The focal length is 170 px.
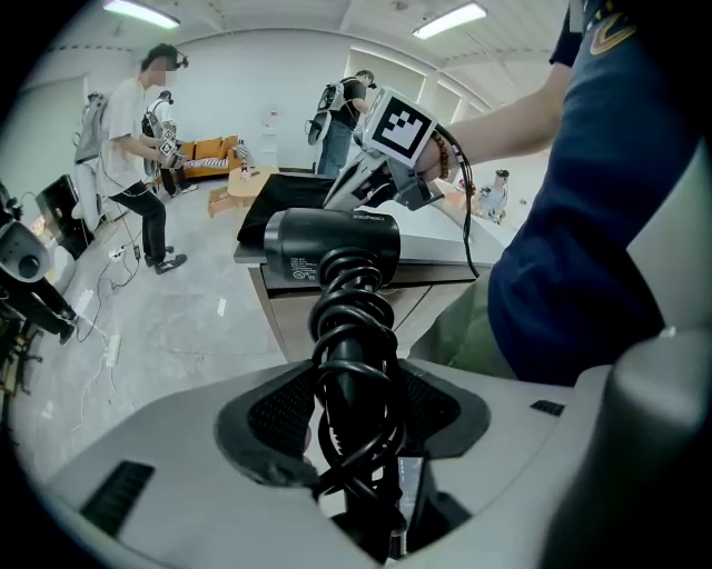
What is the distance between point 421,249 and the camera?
0.328 meters

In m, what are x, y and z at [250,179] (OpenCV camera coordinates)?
(-0.916, -0.908, 1.230)

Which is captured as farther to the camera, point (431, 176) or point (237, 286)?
point (237, 286)

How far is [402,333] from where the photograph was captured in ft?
2.029

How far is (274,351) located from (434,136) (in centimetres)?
102.1

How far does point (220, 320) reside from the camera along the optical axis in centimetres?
84.8

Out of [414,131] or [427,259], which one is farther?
[427,259]

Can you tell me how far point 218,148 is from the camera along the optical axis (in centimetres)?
191.6

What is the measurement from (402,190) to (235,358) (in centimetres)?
102.8

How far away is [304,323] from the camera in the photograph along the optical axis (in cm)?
39.2

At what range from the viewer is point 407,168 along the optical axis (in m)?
0.167

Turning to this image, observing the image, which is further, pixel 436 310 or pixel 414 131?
pixel 436 310

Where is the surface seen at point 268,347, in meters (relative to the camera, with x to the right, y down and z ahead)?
(-0.465, 0.366, 0.830)

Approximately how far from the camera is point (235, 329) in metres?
0.841

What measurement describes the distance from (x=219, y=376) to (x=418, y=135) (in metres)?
1.116

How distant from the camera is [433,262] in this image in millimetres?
320

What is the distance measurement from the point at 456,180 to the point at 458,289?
5.119m
